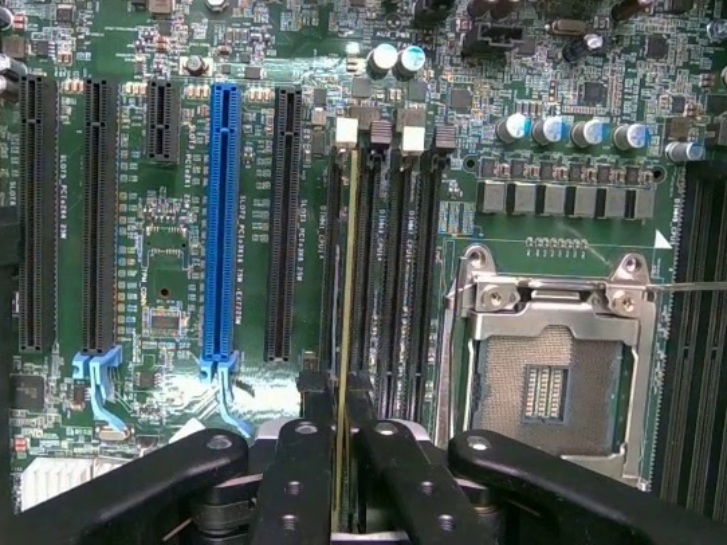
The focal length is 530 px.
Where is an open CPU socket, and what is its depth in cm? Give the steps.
Pixel: (547, 371)
Edges: (443, 351), (649, 370)
Size in pixels = √((649 - 443)² + (370 - 351)²) = 207 px
Physical size ≈ 7.5 cm
Distance = focal length · physical size / size in pixels = 530 · 7.5 / 207 = 19.2 cm
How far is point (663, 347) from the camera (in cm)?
18.8
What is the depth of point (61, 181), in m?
0.177
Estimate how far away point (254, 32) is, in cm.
17.5
